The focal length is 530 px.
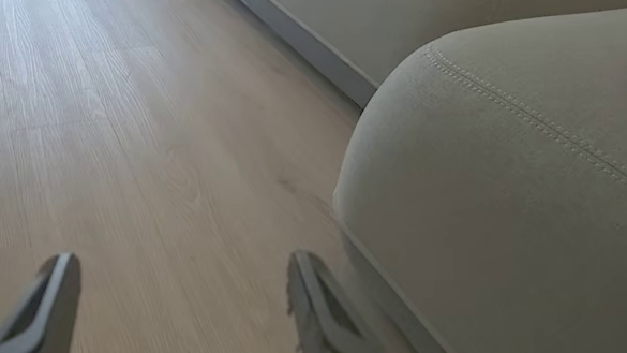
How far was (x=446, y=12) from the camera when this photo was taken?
83.9cm

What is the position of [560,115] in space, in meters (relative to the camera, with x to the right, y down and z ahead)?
(0.186, -0.046, 0.456)

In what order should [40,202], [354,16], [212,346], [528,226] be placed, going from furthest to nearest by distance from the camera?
[354,16] > [40,202] > [212,346] > [528,226]

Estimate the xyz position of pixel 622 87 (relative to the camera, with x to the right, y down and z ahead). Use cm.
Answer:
(23.6, -6.9, 46.9)

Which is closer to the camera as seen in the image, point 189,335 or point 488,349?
point 488,349

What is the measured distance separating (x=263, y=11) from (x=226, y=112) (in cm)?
38.6

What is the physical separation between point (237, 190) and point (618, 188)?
53.9 cm

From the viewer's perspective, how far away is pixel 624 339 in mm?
391

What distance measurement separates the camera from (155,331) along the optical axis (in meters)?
0.595

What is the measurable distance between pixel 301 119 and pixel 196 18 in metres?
0.534

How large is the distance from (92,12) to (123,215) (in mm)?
806

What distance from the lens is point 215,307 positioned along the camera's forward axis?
0.641 m

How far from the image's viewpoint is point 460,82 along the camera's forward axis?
1.685ft

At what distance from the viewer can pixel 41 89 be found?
0.975 m

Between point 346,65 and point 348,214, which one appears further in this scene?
point 346,65

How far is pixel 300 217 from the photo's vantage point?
0.813 meters

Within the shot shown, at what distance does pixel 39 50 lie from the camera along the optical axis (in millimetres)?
1098

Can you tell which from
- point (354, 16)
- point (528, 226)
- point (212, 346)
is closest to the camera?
point (528, 226)

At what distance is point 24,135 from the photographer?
2.771ft

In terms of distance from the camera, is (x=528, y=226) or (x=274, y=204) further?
(x=274, y=204)

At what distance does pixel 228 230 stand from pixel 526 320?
423 mm

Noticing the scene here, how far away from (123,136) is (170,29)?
498 millimetres

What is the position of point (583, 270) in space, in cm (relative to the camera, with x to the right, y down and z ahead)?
(18.7, 6.8, 41.2)
